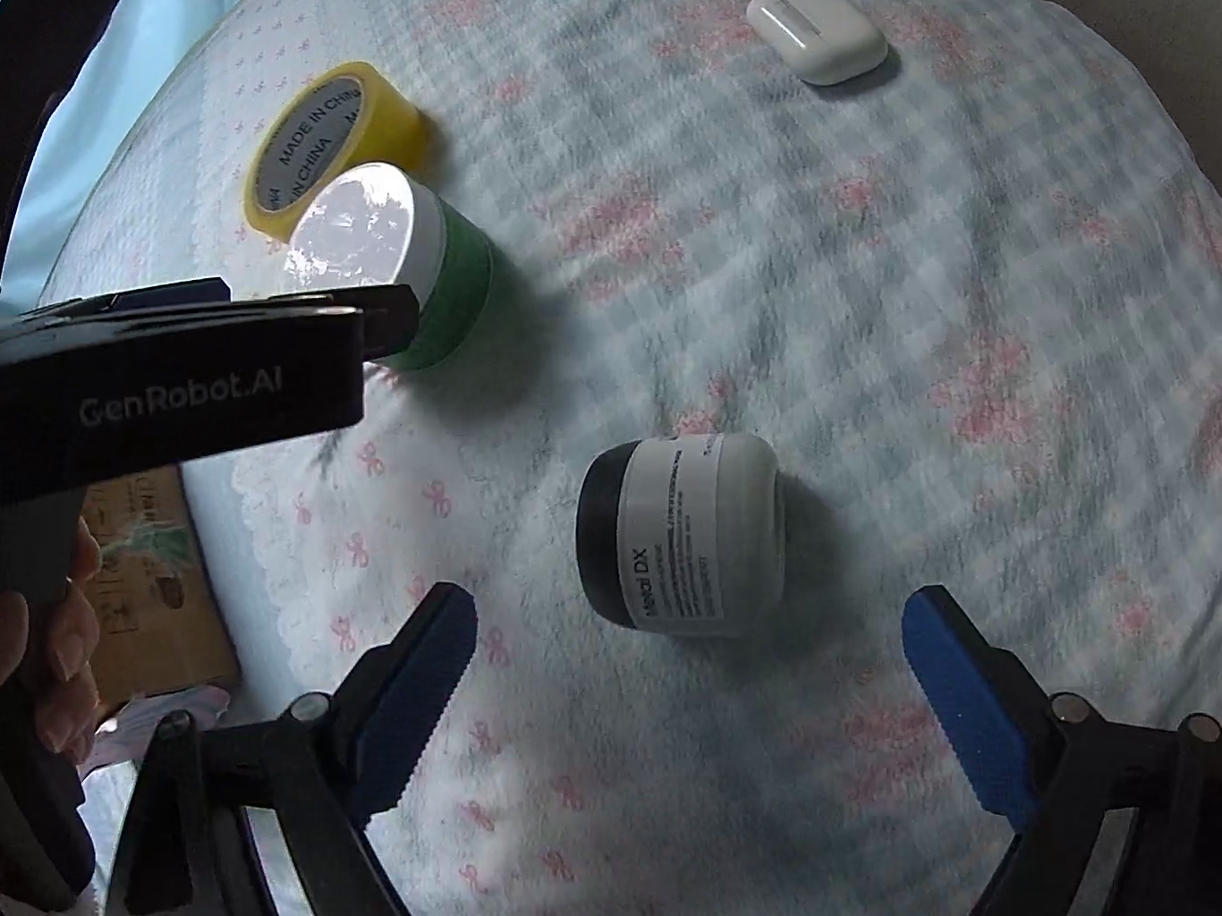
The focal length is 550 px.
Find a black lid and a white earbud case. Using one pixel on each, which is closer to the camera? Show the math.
Black lid: pixel (603, 535), depth ~ 12.9 cm
White earbud case: pixel (815, 32), depth ~ 16.4 cm
Depths: 12.9 < 16.4
Answer: black lid
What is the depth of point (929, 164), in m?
0.17
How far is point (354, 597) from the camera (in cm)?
19.5
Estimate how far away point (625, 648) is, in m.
0.17
